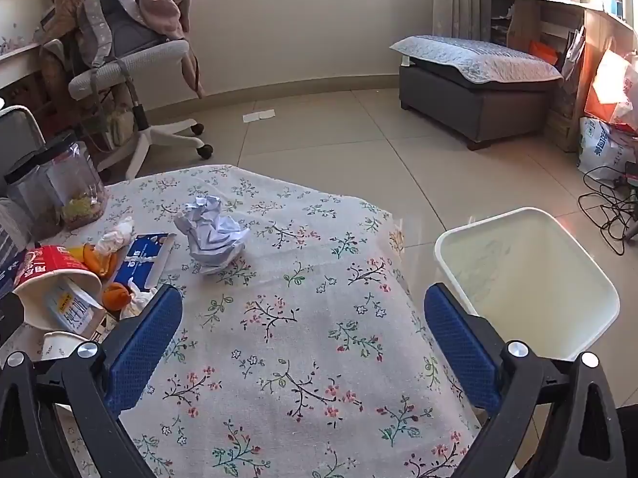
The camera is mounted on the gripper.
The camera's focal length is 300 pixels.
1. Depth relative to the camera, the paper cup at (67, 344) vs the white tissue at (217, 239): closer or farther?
Closer.
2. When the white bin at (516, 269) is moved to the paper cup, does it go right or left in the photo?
Left.
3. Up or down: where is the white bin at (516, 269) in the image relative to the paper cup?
Up.
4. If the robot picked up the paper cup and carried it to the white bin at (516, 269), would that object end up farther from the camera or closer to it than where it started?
Farther.
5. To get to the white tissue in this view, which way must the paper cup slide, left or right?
Right.
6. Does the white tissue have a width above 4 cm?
Yes.
